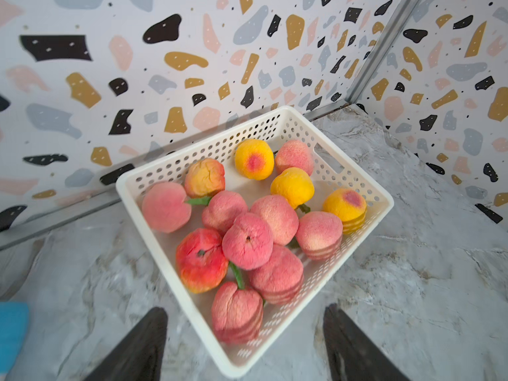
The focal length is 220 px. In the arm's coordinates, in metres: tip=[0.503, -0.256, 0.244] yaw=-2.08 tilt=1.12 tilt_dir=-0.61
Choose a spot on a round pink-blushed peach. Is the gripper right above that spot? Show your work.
Round pink-blushed peach: at (272, 208)
Where the gripper would land: (217, 346)
Gap right in the picture ≈ 0.067 m
Gap up in the picture ≈ 0.152 m
Picture right, in the arm's axes = (cos(yaw), sin(yaw)) = (cos(-2.08), sin(-2.08)) = (-0.487, -0.873)
Picture up, in the arm's axes = (-sin(yaw), cos(yaw)) = (0.873, -0.487)
Move = gap right × picture right + gap up × picture up = 0.067 × (-0.487, -0.873) + 0.152 × (0.873, -0.487) = (0.100, -0.133) m
Goal = tip + move = (0.503, -0.256) + (0.100, -0.133) = (0.603, -0.389) m
Distance to move = √(0.100² + (-0.133)²) = 0.166 m
Lined up (within 0.02 m)? 0.166 ≥ 0.02, so no
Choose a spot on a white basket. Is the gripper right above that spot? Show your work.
White basket: at (281, 126)
Where the gripper would land: (217, 346)
Gap right in the picture ≈ 0.108 m
Gap up in the picture ≈ 0.358 m
Picture right, in the arm's axes = (cos(yaw), sin(yaw)) = (cos(-2.08), sin(-2.08)) = (-0.487, -0.873)
Picture up, in the arm's axes = (-sin(yaw), cos(yaw)) = (0.873, -0.487)
Move = gap right × picture right + gap up × picture up = 0.108 × (-0.487, -0.873) + 0.358 × (0.873, -0.487) = (0.260, -0.269) m
Goal = tip + move = (0.503, -0.256) + (0.260, -0.269) = (0.763, -0.525) m
Distance to move = √(0.260² + (-0.269)²) = 0.374 m
Lined up (within 0.02 m)? 0.374 ≥ 0.02, so no
